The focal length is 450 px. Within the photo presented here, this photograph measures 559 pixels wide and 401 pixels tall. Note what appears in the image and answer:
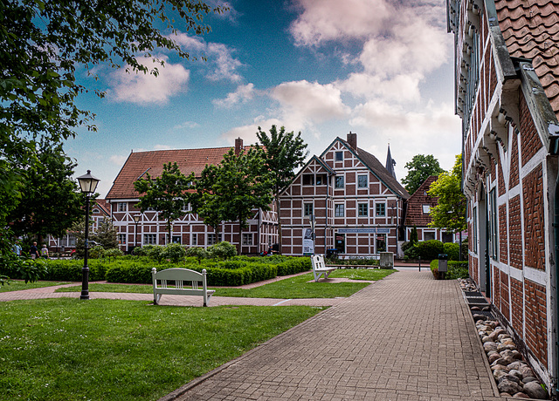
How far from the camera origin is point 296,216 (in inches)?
1759

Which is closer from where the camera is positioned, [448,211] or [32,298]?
[32,298]

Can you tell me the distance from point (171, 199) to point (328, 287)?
84.7ft

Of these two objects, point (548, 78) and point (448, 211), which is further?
point (448, 211)

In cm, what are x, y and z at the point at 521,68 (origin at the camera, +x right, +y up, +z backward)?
(276, 151, -516)

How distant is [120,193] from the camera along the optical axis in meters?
51.2

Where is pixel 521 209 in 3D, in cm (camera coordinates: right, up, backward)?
(332, -13, -622)

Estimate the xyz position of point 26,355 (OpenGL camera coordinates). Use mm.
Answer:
(-3481, -2134, -6246)

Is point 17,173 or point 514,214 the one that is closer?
point 17,173

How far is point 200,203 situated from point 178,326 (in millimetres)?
31959

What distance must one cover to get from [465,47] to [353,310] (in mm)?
7976

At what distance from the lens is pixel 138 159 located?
55250mm

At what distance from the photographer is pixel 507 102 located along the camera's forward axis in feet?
19.0

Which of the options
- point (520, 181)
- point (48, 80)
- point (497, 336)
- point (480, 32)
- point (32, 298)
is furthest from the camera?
point (32, 298)

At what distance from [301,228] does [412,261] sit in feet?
36.7

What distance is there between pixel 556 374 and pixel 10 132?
6.12 meters

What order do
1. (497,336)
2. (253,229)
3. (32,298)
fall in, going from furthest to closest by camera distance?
(253,229) → (32,298) → (497,336)

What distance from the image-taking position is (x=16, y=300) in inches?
490

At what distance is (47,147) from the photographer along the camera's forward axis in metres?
8.71

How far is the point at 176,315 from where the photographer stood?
9.81 meters

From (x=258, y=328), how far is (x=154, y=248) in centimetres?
1393

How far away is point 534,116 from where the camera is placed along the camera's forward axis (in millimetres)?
4660

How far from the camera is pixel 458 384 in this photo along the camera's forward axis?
5.32 meters
